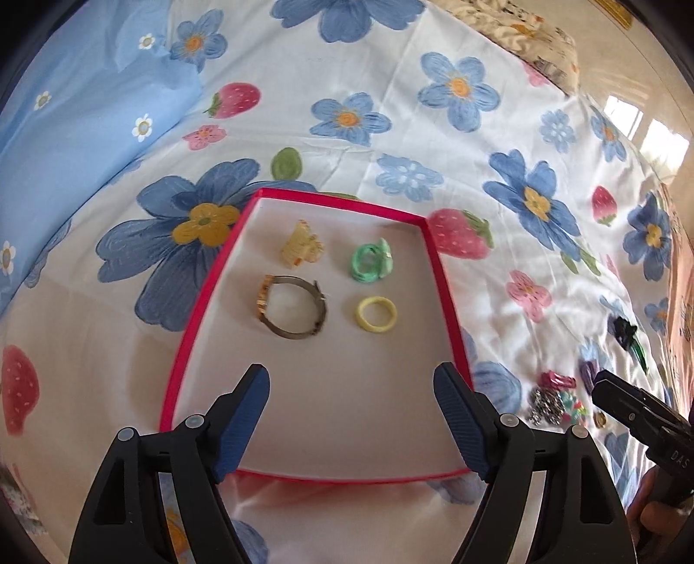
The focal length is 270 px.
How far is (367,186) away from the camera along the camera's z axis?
0.378 meters

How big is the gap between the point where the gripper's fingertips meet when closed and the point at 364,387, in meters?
0.074

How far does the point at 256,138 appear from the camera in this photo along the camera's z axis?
14.71 inches

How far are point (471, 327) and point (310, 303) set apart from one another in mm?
162

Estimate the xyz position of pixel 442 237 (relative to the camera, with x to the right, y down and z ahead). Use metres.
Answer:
(0.124, -0.083, 0.344)

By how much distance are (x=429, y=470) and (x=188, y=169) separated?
1.534ft

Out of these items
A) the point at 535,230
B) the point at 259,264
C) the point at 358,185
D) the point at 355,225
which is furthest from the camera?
the point at 535,230

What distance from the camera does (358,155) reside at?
1.261ft

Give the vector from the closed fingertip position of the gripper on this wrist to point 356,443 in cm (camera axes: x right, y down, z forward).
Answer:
(0.4, 6.7, 3.7)

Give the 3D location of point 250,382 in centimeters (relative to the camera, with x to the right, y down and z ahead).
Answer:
(-3.8, 3.2, 9.2)

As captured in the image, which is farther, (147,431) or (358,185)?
(358,185)

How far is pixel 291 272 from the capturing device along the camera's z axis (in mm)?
252

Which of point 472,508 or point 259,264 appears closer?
point 472,508

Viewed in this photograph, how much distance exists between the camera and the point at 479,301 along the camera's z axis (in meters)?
0.279

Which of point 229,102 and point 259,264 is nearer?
point 259,264

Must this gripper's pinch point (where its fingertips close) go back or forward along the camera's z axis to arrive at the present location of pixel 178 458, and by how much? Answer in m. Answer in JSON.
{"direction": "back", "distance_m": 0.079}

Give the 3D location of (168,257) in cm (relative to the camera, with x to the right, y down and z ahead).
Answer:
(-19.3, -4.2, 23.3)

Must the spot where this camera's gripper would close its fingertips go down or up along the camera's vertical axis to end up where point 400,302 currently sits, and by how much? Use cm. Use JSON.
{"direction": "up", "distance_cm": 3.0}

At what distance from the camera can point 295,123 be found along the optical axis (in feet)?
1.318

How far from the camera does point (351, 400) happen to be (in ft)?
0.618

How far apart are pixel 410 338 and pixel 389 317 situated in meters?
0.027

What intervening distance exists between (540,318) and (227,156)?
0.505 metres

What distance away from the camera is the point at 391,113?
0.412m

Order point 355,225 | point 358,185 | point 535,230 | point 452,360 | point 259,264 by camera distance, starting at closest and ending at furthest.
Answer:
point 452,360, point 259,264, point 355,225, point 358,185, point 535,230

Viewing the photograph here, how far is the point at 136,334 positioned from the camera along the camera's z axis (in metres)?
0.168

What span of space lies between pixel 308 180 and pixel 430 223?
18.4 centimetres

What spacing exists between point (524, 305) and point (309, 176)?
0.341 m
